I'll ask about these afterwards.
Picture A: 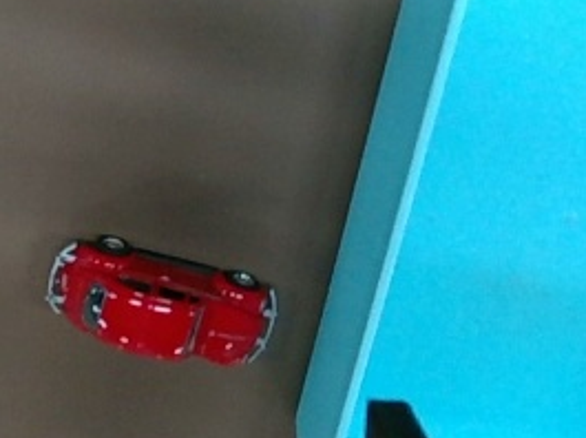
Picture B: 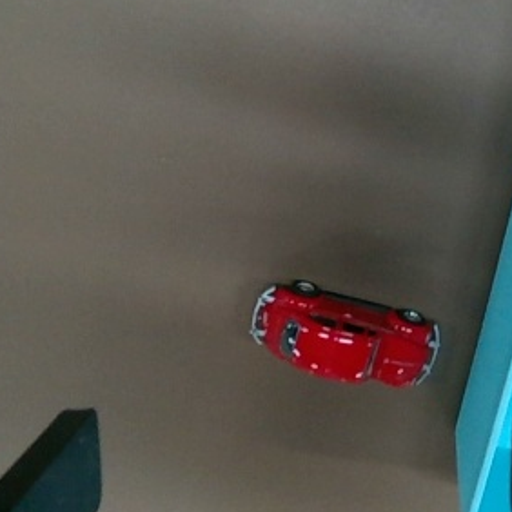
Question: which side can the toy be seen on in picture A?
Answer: left

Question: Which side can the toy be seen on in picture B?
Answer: right

